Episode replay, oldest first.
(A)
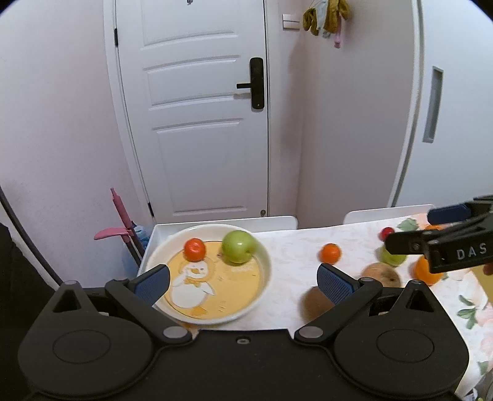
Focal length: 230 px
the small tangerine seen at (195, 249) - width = 38 millimeters
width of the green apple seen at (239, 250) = 59 millimeters
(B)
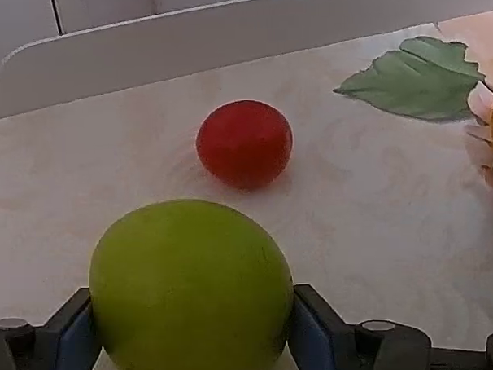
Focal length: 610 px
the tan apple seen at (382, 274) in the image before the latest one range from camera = 272 millimeters
